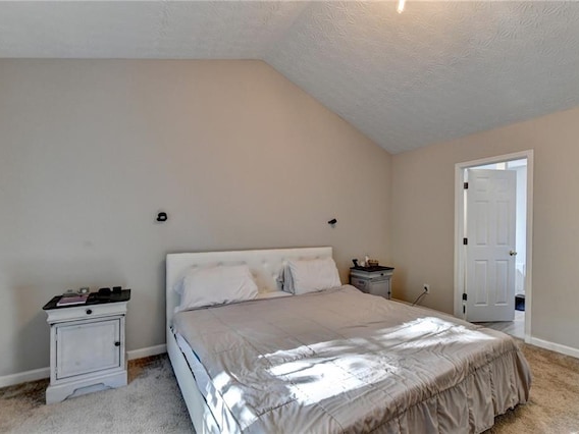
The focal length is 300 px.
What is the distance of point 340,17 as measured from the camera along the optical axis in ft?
8.53

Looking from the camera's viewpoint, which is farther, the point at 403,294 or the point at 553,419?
the point at 403,294

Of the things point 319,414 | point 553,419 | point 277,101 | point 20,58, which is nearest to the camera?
point 319,414

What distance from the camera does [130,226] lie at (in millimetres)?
2814

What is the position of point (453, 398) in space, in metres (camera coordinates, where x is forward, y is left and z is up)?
(1.55, -0.85, -0.94)

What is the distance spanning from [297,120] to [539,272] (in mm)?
3110

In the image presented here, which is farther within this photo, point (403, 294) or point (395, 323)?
point (403, 294)

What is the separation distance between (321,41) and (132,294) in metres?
3.05

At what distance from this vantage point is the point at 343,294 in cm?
308

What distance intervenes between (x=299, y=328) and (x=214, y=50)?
2.73 meters

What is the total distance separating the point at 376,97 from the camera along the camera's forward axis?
3472mm

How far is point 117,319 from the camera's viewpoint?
234 centimetres

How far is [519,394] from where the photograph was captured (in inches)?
76.6

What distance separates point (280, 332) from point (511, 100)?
10.1 ft

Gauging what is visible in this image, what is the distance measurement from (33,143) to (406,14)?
10.6 ft

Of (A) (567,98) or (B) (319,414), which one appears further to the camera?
(A) (567,98)

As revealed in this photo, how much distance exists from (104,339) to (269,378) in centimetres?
160

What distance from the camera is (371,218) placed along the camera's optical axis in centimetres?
443

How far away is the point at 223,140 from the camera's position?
3.26 metres

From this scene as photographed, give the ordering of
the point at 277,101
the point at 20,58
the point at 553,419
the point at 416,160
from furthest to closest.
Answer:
the point at 416,160 → the point at 277,101 → the point at 20,58 → the point at 553,419

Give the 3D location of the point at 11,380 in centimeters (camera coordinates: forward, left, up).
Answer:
(238, 221, -130)

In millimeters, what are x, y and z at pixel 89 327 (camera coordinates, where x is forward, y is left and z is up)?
(2259, 1518, -838)

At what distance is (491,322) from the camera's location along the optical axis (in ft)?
12.5
